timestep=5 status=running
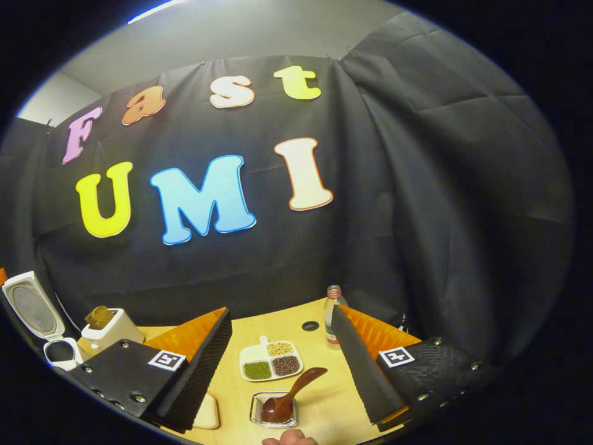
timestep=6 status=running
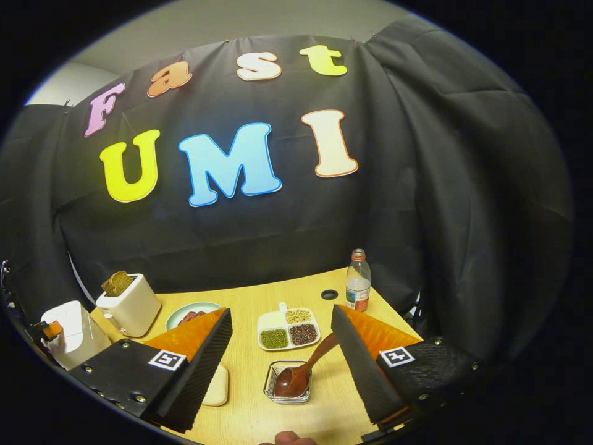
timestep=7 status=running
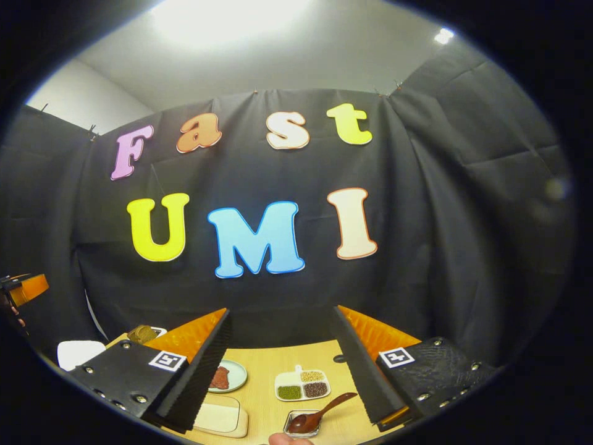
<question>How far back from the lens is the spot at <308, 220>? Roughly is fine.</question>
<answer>0.73m.</answer>
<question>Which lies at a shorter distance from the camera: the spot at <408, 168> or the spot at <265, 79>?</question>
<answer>The spot at <408, 168>.</answer>
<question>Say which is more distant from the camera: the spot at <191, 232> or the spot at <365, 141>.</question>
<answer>The spot at <365, 141>.</answer>
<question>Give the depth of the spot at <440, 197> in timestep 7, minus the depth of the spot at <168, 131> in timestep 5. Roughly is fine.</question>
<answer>0.08m.</answer>
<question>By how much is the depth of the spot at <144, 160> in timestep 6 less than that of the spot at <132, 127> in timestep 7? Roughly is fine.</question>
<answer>0.12m.</answer>
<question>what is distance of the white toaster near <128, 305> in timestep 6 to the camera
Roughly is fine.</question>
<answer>0.36m.</answer>
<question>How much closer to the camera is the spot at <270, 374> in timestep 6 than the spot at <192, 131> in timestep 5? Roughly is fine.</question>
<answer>0.30m.</answer>
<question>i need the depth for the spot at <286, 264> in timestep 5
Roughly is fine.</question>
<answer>0.68m.</answer>
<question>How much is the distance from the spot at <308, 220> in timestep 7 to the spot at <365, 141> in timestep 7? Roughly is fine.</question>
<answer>0.50m.</answer>
